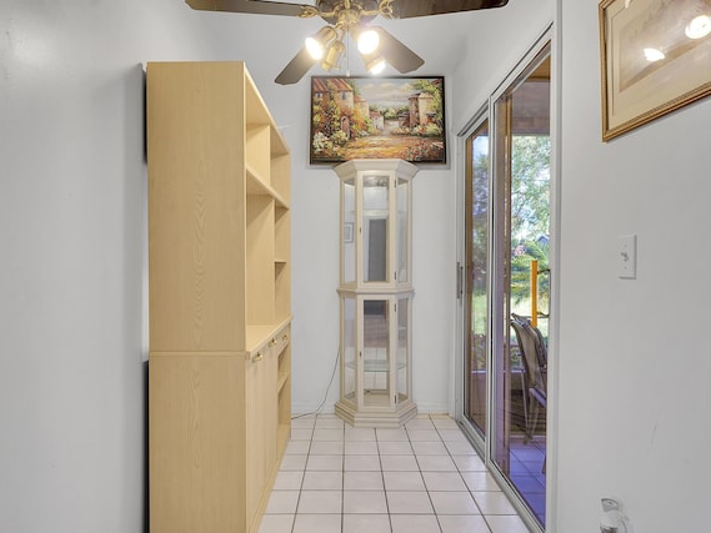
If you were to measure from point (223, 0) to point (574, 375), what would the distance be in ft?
6.05

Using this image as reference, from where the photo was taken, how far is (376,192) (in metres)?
3.11

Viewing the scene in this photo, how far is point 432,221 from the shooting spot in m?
3.36

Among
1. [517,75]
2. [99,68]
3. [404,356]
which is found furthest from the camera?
[404,356]

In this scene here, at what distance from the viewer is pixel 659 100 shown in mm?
1027

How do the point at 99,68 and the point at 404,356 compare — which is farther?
the point at 404,356

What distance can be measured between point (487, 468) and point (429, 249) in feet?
5.23

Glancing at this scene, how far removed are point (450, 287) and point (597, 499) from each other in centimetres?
211

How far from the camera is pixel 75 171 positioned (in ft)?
3.99

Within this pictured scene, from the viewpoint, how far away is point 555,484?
1580 mm

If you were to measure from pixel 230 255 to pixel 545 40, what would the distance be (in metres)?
1.53

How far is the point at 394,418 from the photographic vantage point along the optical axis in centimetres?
310

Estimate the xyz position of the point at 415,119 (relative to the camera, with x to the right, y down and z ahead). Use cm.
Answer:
(46, -114, 330)

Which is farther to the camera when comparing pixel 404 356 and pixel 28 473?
pixel 404 356

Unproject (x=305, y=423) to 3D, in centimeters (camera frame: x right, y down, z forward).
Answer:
(-38, 118, 318)

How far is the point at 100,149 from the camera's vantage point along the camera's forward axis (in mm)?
1338

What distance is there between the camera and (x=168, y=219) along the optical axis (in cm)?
162

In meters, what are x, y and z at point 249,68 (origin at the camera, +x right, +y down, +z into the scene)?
(-0.78, -1.44, 3.07)

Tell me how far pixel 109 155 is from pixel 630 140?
5.16ft

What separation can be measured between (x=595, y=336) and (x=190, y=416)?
1462mm

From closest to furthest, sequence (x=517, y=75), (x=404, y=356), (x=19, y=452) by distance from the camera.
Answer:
(x=19, y=452) < (x=517, y=75) < (x=404, y=356)

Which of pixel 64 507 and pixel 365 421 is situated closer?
pixel 64 507

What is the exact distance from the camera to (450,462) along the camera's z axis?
2.58 m
